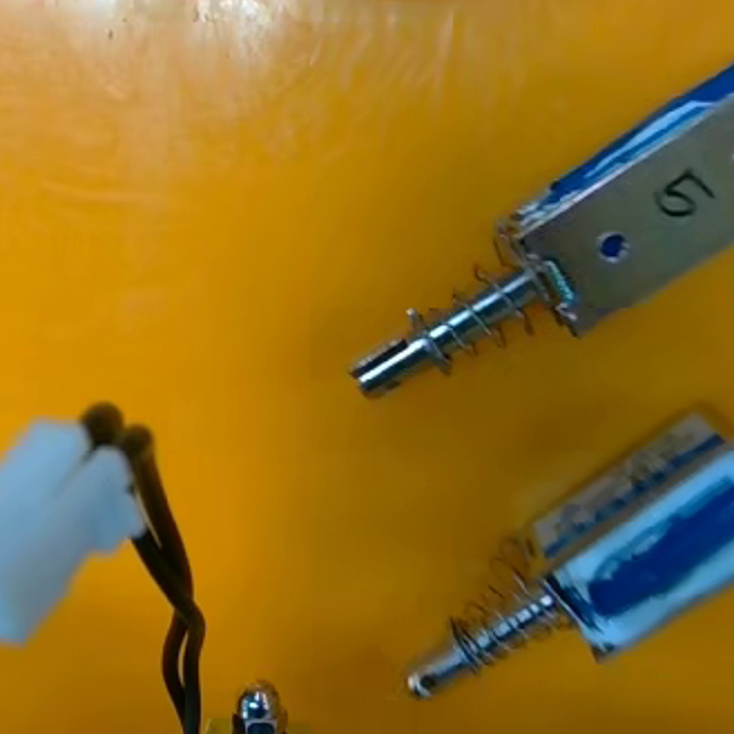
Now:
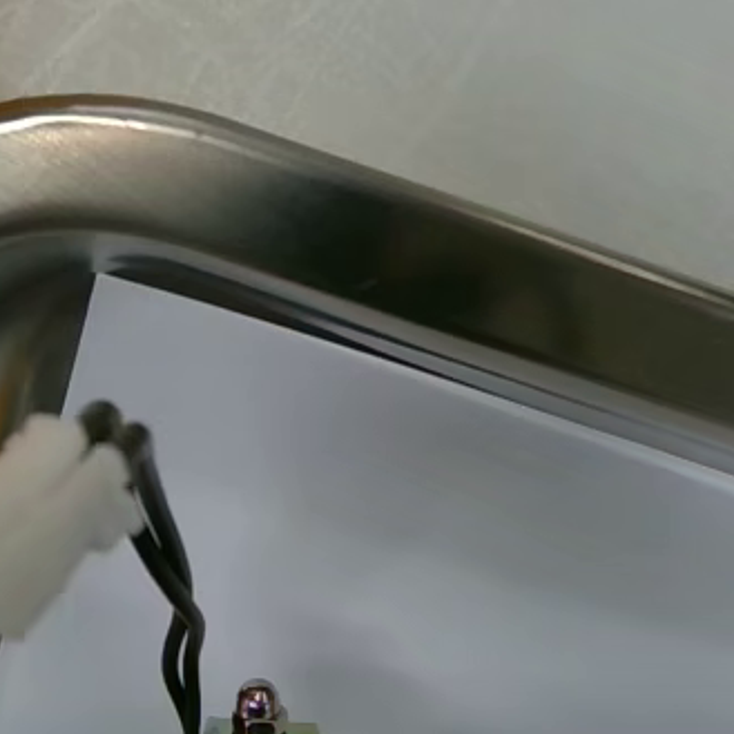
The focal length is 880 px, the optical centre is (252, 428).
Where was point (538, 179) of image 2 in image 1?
out of view
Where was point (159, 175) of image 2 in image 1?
out of view
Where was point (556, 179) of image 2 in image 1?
out of view
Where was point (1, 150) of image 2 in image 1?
out of view
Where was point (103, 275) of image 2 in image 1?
out of view
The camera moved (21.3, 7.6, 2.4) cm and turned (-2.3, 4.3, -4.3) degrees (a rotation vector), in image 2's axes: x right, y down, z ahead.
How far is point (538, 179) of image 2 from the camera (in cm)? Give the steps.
In image 1: out of view, so can't triangulate
Depth by eye ≈ 10.8 cm
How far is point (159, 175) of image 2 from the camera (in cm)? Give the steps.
In image 1: out of view, so can't triangulate
Depth by eye ≈ 8.0 cm
